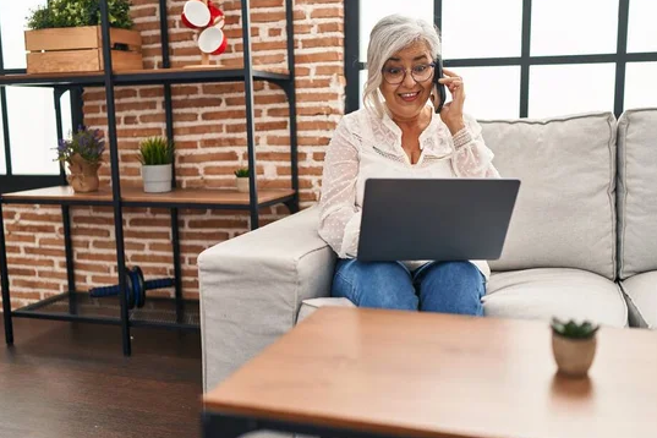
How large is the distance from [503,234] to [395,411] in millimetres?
692

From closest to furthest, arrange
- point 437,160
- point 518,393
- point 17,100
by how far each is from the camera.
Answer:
point 518,393 < point 437,160 < point 17,100

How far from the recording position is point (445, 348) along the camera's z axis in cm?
119

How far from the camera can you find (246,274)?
5.94ft

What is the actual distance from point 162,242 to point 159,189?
0.39 meters

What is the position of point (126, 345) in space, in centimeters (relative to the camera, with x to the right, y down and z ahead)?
(-81, 51, 265)

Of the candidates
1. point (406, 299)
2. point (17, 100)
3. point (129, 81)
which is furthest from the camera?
point (17, 100)

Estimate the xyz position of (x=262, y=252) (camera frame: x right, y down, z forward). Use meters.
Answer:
(-0.18, 0.09, 1.82)

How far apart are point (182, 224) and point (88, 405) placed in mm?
1003

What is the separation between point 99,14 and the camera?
2.57 metres

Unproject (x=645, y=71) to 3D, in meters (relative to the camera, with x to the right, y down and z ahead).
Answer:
(1.21, -0.56, 2.48)

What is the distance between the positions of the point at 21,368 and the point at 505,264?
187 cm

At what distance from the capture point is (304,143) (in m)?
2.75

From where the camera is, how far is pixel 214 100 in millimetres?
2855

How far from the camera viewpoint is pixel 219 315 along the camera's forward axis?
6.11ft

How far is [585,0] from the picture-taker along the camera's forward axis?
8.20ft

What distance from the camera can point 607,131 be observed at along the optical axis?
2.18m

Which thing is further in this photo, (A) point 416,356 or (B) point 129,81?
(B) point 129,81

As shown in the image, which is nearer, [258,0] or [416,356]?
[416,356]

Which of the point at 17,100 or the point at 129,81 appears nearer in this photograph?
the point at 129,81

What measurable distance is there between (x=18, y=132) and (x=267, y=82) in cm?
134

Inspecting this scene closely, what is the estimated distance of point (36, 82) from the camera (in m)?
2.66

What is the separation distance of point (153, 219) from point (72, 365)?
2.47ft
